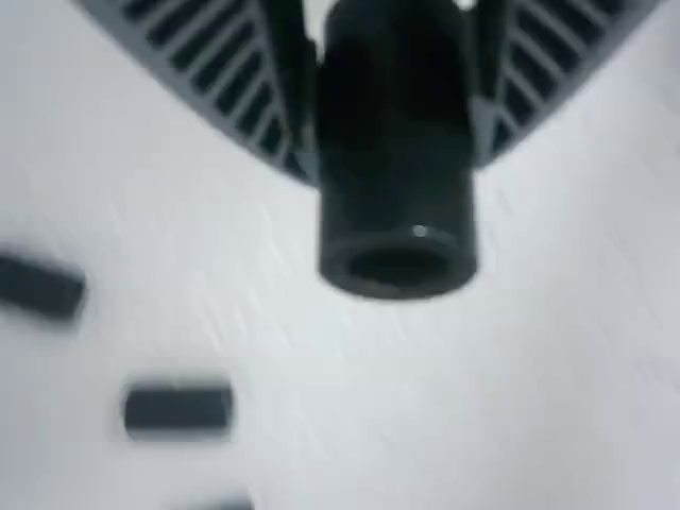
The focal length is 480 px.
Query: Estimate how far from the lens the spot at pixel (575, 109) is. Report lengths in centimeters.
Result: 30.7 centimeters
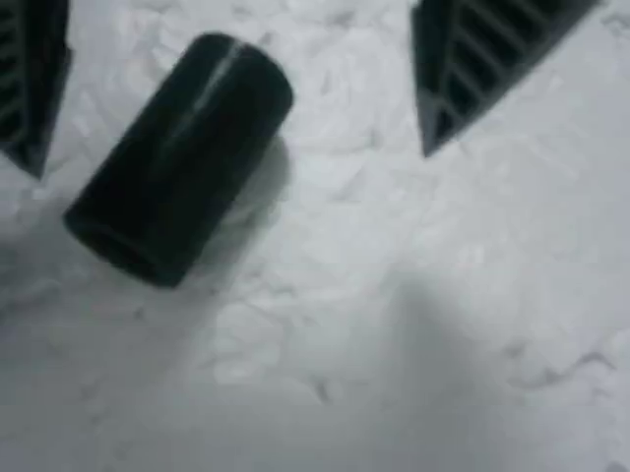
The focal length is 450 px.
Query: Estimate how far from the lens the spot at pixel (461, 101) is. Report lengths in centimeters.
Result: 8.3 centimeters
